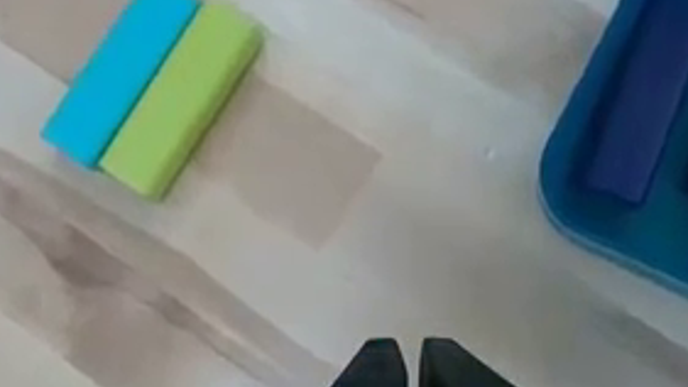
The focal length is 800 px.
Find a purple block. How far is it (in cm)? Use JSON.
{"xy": [676, 18], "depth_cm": 27.7}
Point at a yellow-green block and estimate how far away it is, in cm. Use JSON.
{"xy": [209, 62], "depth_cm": 29.5}
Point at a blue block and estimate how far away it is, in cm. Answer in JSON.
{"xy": [116, 77], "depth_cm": 29.9}
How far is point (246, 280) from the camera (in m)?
0.300
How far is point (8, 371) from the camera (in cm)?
30.7
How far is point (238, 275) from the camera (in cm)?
30.0
